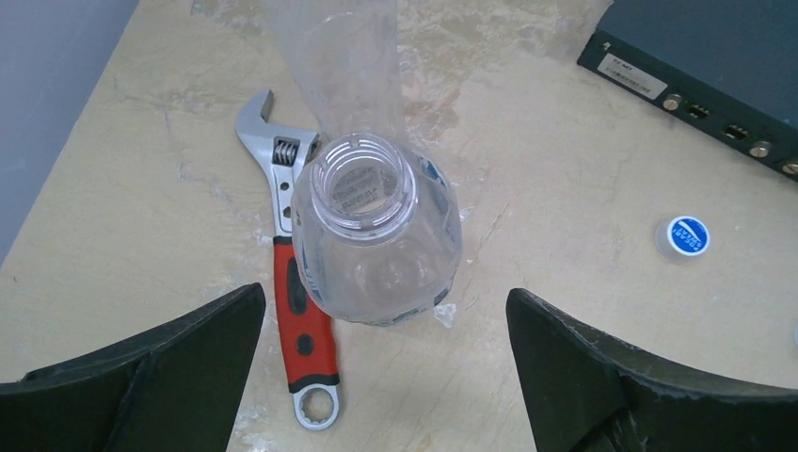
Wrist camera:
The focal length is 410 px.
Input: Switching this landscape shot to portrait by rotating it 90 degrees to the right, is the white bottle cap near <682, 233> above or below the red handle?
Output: below
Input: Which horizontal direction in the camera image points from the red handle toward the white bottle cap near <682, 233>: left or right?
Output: right
